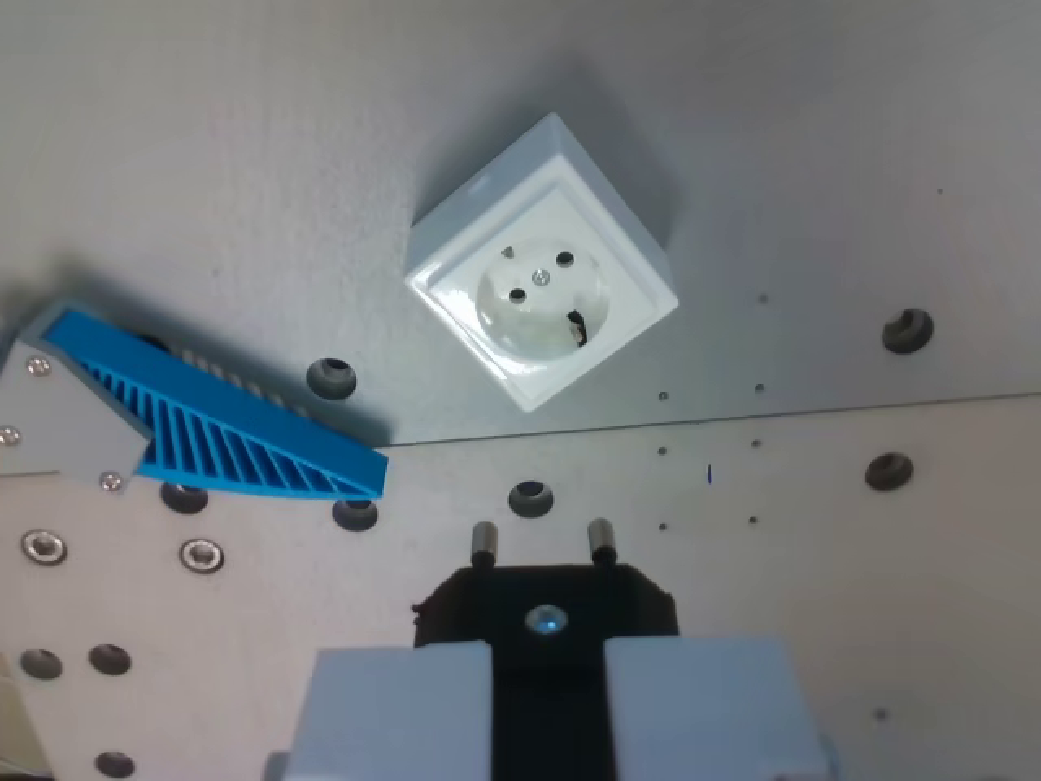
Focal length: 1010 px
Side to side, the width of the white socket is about 2.5 inches.
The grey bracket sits 12.9 inches from the camera.
